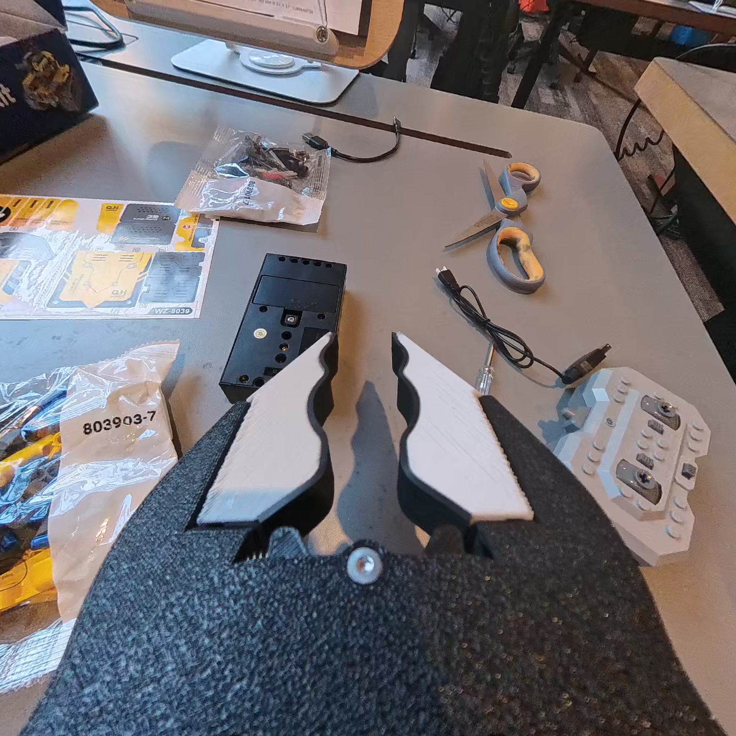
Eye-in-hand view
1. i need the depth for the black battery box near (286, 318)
In camera coordinates, the black battery box near (286, 318) has a depth of 18.8 centimetres.
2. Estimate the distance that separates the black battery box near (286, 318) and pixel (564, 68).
The estimated distance from pixel (564, 68) to the black battery box near (286, 318) is 431.5 centimetres.
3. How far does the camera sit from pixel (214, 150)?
From the lens, pixel (214, 150) is about 29.3 centimetres away.
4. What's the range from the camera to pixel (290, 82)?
From the lens, pixel (290, 82) is about 41.7 centimetres away.
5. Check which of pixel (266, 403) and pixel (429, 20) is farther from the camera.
Of pixel (266, 403) and pixel (429, 20), the one farther from the camera is pixel (429, 20).
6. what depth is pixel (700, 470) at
The range from the camera to pixel (700, 470) is 19.3 centimetres.
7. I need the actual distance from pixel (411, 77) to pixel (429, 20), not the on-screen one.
Measured point to point, pixel (411, 77) and pixel (429, 20) are 115.0 centimetres apart.
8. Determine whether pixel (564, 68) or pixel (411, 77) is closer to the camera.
Of the two, pixel (564, 68) and pixel (411, 77), the one nearest the camera is pixel (411, 77).
